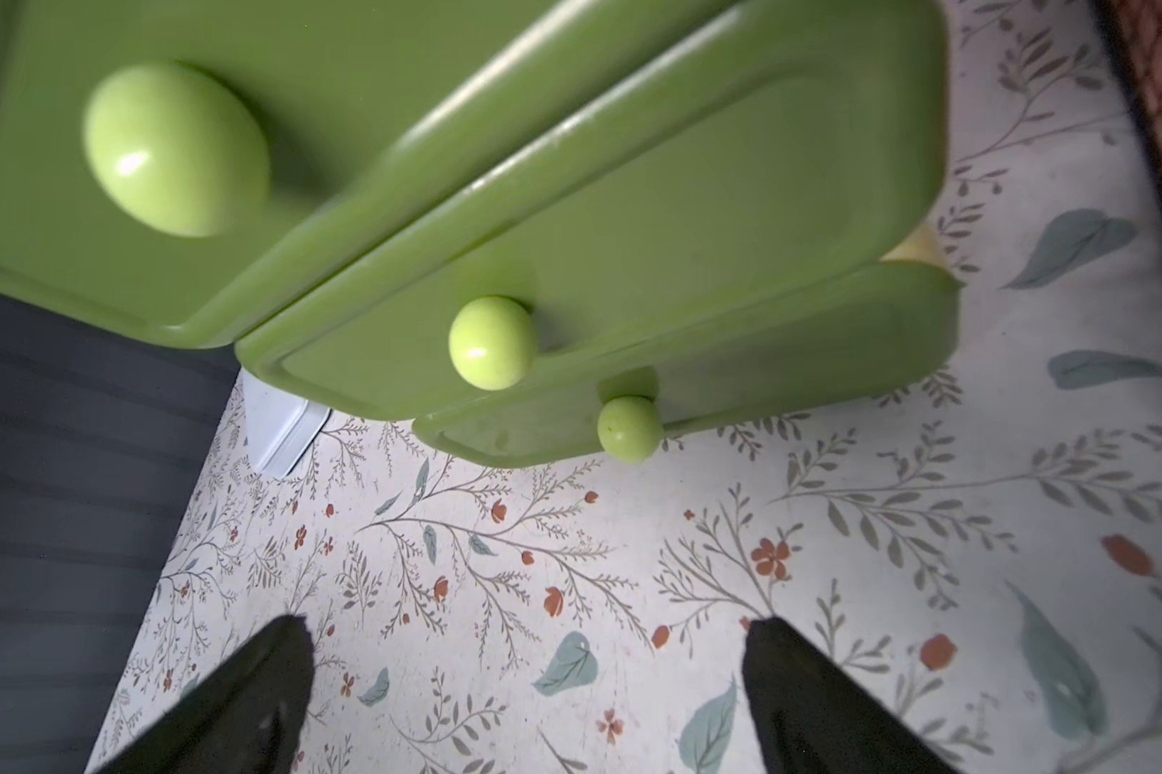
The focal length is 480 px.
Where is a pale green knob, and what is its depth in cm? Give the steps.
Position in the image: (176, 150)
Opposite edges: (105, 190), (244, 106)
Apparent size = √((244 - 105)² + (190 - 106)²) = 162 px
Real size ≈ 2.4 cm
Depth = focal length × real size / apparent size = 480 × 2.4 / 162 = 7.1 cm
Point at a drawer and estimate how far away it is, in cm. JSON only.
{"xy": [745, 173], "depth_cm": 8.8}
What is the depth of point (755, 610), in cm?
16.9
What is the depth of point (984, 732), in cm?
12.7
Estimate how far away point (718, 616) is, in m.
0.176
